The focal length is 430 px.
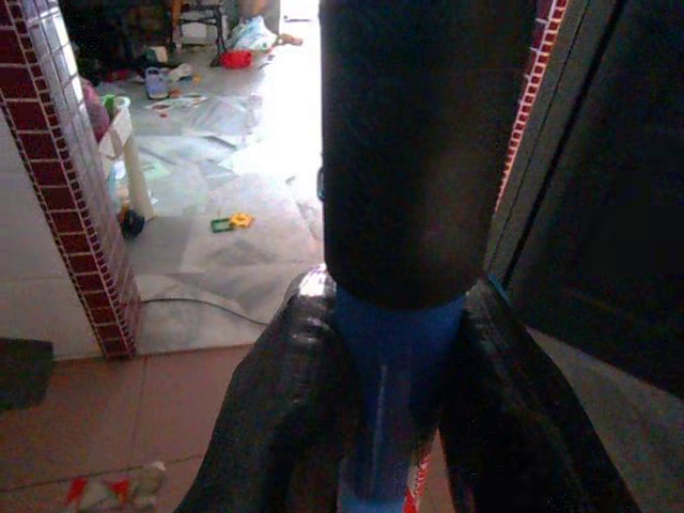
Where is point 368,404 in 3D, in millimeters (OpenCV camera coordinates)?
(4, 26, 73)

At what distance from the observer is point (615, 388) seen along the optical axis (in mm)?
987

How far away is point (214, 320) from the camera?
3.558 feet

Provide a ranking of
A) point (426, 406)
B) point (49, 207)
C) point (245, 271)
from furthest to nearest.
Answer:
1. point (245, 271)
2. point (49, 207)
3. point (426, 406)

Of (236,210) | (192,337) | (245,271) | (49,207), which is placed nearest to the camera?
(49,207)

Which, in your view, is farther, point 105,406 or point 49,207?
point 105,406

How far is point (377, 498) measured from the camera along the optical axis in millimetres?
88

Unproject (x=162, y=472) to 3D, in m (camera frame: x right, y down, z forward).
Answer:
(-0.336, 0.416, 0.800)

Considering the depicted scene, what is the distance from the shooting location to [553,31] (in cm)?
78.2

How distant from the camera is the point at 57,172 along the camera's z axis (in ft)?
2.35

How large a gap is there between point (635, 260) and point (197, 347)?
994mm

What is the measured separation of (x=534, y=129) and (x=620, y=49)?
0.624 feet

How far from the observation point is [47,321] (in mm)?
893

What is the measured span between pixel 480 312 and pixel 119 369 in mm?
1057

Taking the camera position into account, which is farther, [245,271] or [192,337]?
[245,271]

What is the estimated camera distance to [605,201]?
90.3 centimetres

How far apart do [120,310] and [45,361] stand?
19.7cm

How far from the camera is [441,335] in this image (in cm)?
6.6

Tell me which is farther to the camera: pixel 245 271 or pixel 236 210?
pixel 236 210

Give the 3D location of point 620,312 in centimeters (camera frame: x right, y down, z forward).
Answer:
(62.9, 14.2, 97.4)

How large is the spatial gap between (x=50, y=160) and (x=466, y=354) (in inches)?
32.41

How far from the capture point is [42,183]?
724mm

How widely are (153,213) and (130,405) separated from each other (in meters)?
0.69
